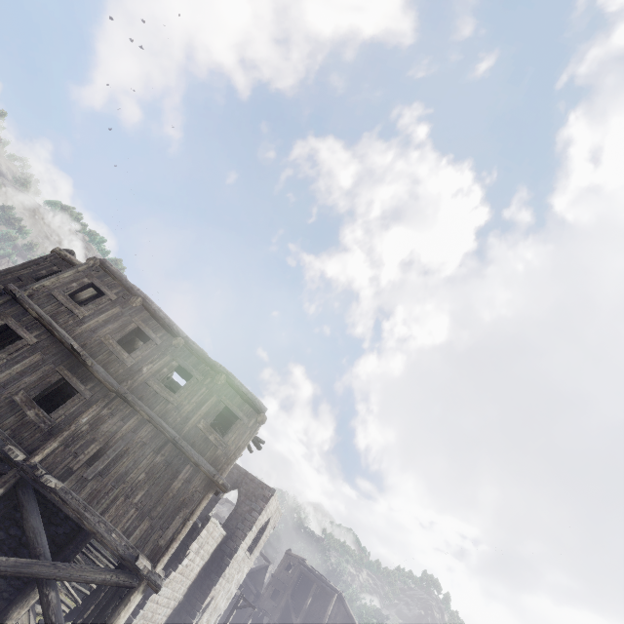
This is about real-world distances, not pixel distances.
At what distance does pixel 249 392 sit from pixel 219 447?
227 centimetres

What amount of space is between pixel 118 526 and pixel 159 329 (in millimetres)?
6354

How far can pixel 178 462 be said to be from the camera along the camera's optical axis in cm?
1024

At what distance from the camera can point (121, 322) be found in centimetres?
1152

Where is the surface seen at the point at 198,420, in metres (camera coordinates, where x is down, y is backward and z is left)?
(3.91, -11.21, 4.08)

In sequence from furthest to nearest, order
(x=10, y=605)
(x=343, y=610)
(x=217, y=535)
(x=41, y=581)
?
1. (x=343, y=610)
2. (x=217, y=535)
3. (x=10, y=605)
4. (x=41, y=581)

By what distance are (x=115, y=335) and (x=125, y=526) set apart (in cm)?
600

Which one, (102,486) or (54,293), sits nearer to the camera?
(102,486)

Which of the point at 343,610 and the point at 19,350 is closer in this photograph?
the point at 19,350

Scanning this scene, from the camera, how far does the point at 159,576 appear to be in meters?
8.86

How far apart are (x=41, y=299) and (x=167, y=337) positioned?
411cm

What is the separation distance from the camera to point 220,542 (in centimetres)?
2356

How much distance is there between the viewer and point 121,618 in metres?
8.13

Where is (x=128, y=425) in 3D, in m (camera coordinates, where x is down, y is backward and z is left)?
(3.68, -10.10, 5.95)

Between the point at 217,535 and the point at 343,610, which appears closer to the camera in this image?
the point at 217,535

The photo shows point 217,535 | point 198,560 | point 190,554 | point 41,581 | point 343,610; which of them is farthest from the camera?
point 343,610

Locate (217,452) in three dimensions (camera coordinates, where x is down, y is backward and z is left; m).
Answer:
(4.99, -11.05, 3.33)

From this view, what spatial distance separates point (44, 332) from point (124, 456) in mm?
4812

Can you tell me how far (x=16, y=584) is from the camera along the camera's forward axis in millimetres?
8969

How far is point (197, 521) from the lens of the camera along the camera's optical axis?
20.8 m

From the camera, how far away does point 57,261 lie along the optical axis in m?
13.5

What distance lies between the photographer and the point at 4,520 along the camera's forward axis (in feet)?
30.8

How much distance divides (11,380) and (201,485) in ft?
21.3
